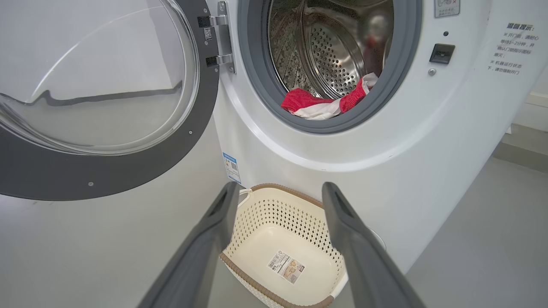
The spot at (x=159, y=264) is at a depth of 54 cm.
Of the spot at (x=242, y=122) and the spot at (x=494, y=115), the one in front from the camera's view is the spot at (x=494, y=115).
From the lens, the spot at (x=472, y=285) is about 47 cm away.
In this photo, of the spot at (x=371, y=10) and the spot at (x=217, y=70), the one closer to the camera is the spot at (x=217, y=70).
